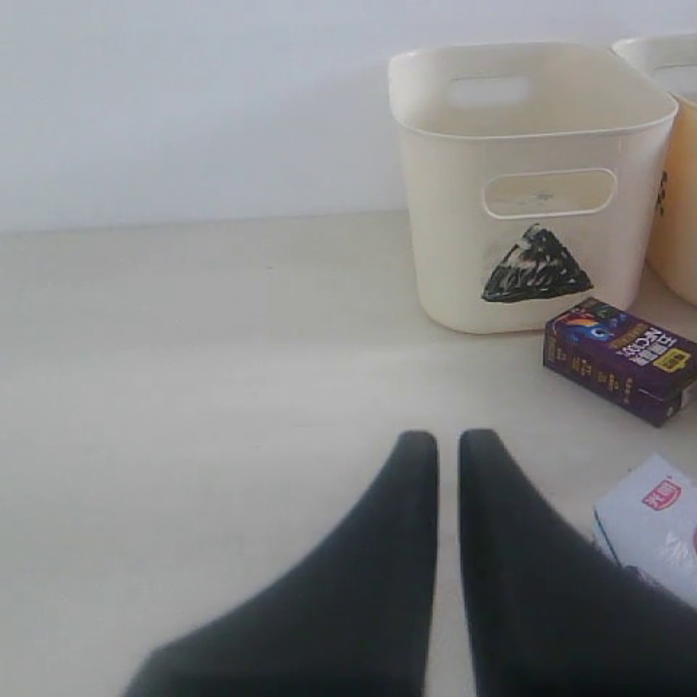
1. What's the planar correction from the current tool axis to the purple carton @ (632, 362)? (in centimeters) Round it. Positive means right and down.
(10, 9)
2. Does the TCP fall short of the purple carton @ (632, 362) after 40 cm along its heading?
Nope
